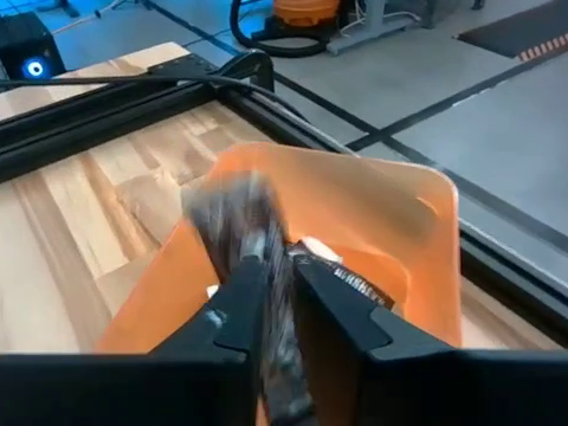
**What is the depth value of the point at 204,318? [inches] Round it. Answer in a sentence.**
From the lens, the point at 204,318 is about 3 inches away.

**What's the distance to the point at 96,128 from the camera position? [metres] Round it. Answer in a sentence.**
The distance between the lens and the point at 96,128 is 0.34 metres.

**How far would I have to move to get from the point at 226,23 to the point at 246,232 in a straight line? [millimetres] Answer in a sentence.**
From the point at 226,23 to the point at 246,232 it is 3213 millimetres.

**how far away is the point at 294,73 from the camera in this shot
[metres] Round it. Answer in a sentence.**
Relative to the camera, the point at 294,73 sits at a depth of 2.37 metres.

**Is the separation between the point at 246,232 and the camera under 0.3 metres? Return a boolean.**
true

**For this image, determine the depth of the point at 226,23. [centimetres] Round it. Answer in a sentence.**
The distance between the lens and the point at 226,23 is 295 centimetres.

